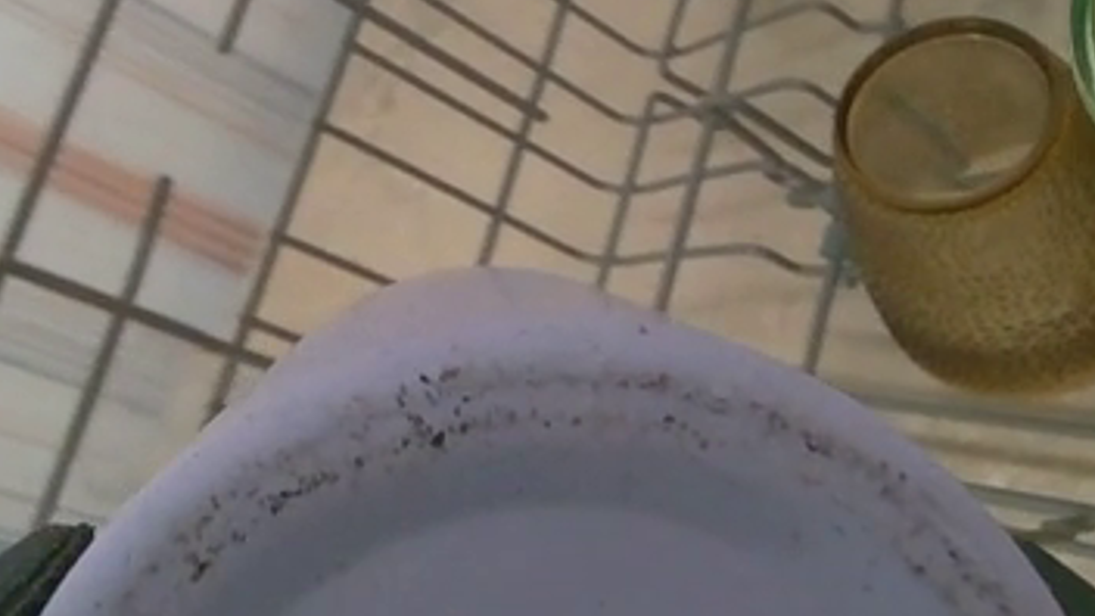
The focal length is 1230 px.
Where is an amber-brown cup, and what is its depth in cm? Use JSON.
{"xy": [1006, 238], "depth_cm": 25.5}
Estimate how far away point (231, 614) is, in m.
0.06
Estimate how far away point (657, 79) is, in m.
0.55
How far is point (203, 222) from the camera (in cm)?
80.6
